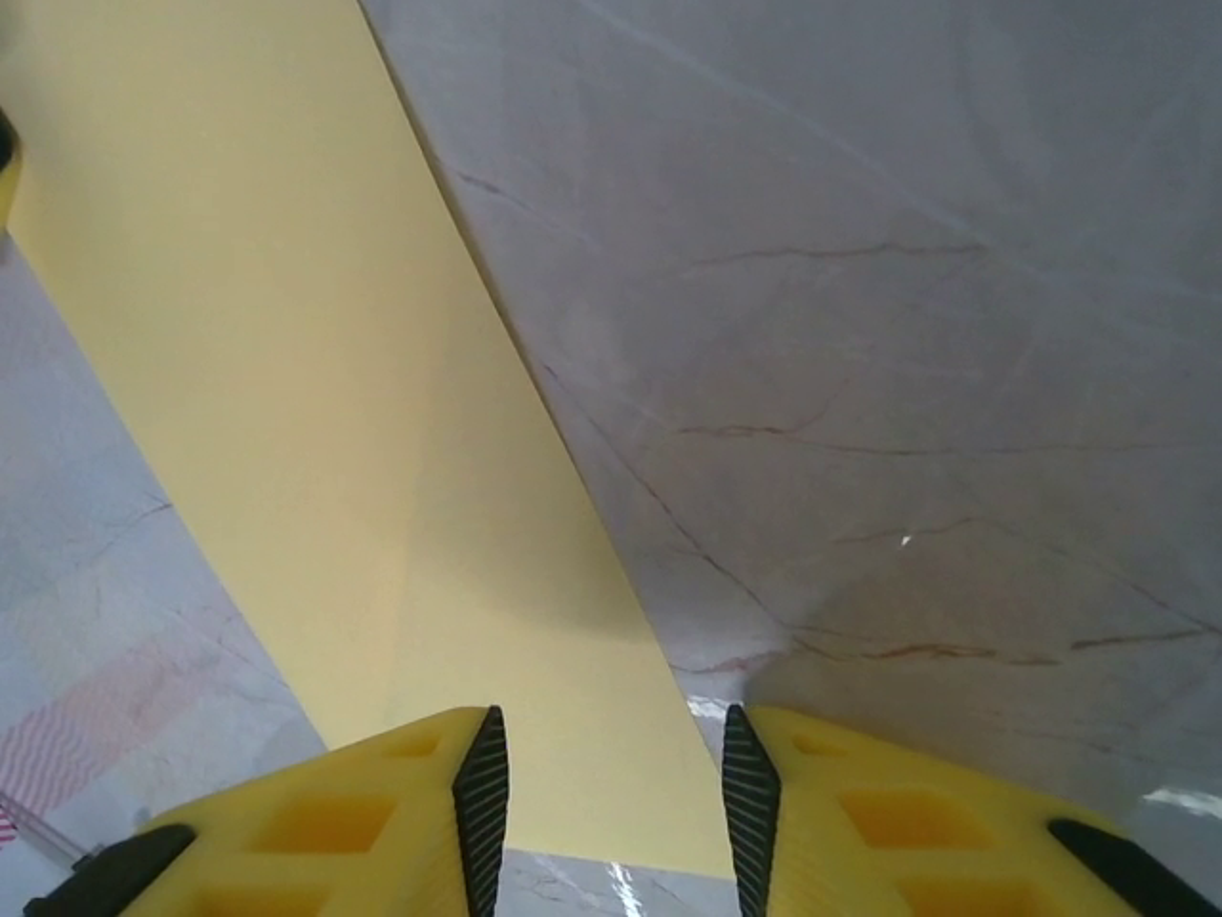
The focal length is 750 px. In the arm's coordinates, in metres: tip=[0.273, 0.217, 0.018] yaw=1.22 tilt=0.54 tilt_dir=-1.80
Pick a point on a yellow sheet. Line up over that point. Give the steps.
Yellow sheet: pixel (231, 220)
Where the gripper would land: (652, 690)
Error right in the picture ≈ -0.064 m
Error up in the picture ≈ 0.055 m
Picture right, in the arm's axes = (cos(yaw), sin(yaw)) = (cos(1.22), sin(1.22)) = (0.344, 0.939)
Picture up, in the arm's axes = (-sin(yaw), cos(yaw)) = (-0.939, 0.344)
Move = error right × picture right + error up × picture up = -0.064 × (0.344, 0.939) + 0.055 × (-0.939, 0.344) = (-0.074, -0.041) m
Goal = tip + move = (0.273, 0.217) + (-0.074, -0.041) = (0.199, 0.176) m
Distance to move = √((-0.074)² + (-0.041)²) = 0.085 m
Lined up to begin with (within 0.02 m)? 0.085 ≥ 0.02, so no
